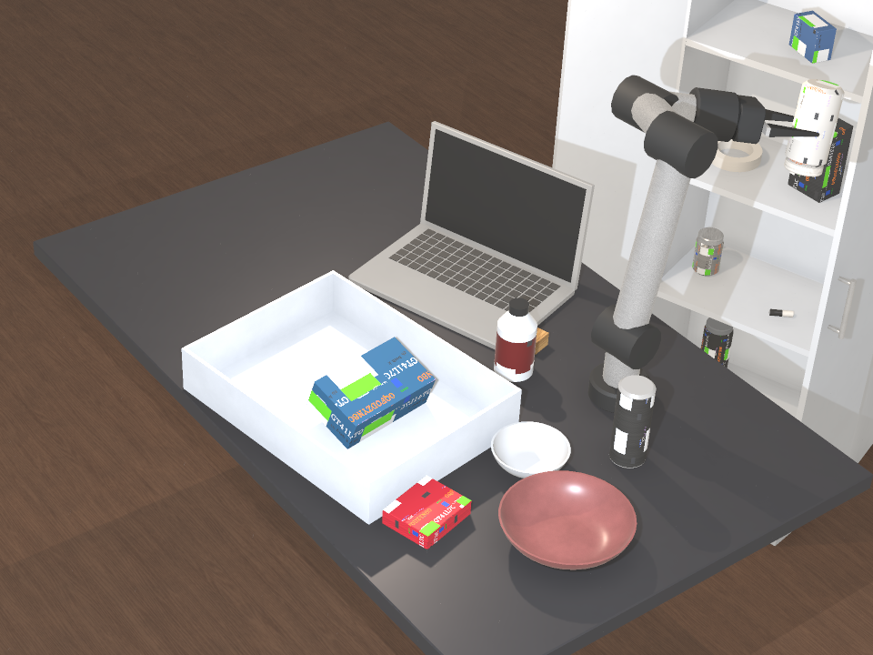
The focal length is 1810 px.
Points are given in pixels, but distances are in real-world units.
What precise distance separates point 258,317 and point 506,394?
40.0 cm

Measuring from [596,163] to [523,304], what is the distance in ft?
3.60

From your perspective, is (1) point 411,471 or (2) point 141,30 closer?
(1) point 411,471

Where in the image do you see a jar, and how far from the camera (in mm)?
(817, 119), 2698 mm

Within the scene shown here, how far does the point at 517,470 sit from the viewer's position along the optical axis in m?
2.52

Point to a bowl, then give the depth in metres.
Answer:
(566,519), 2.482 metres

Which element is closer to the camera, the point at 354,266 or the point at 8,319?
the point at 354,266

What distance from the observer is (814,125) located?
106.39 inches

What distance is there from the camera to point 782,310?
12.769 ft

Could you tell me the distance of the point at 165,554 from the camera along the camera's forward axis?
3687mm

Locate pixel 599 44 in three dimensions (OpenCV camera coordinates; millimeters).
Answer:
(320, -556, 3544)

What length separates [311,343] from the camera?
9.117 feet

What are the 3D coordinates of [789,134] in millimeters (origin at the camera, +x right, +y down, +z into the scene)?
(525, -287, 2684)

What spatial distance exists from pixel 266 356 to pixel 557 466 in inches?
19.88

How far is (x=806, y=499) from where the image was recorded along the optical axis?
2.54 meters

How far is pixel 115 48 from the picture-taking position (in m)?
5.40

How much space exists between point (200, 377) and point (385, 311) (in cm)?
30.6

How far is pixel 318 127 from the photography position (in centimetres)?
508.2

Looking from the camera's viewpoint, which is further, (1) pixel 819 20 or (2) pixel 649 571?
(1) pixel 819 20
